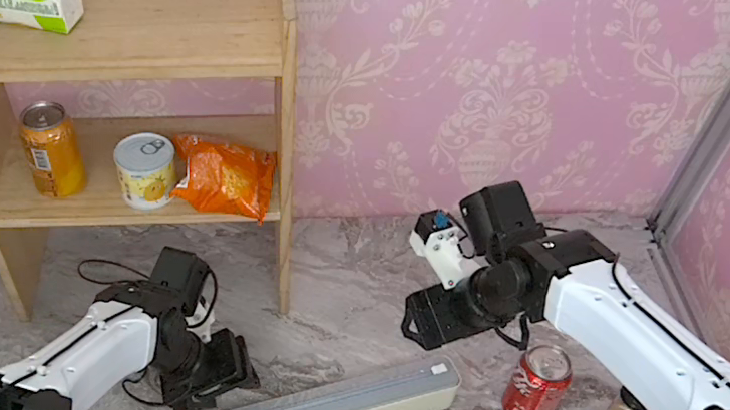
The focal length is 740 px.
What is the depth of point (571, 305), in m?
0.623
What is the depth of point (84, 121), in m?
1.091
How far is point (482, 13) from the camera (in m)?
0.973
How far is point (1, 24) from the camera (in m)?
0.832
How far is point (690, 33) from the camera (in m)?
0.991
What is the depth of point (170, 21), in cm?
84.1
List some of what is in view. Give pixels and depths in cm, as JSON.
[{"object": "orange drink can", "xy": [52, 143], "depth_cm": 88.5}, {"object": "wooden two-tier shelf", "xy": [208, 27], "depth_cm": 83.4}, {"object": "white green carton box", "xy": [55, 2], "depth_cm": 79.0}, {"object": "white yellow snack cup", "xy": [145, 160], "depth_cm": 92.5}, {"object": "orange chip bag", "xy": [216, 179], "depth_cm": 92.2}]
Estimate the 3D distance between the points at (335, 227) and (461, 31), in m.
0.368
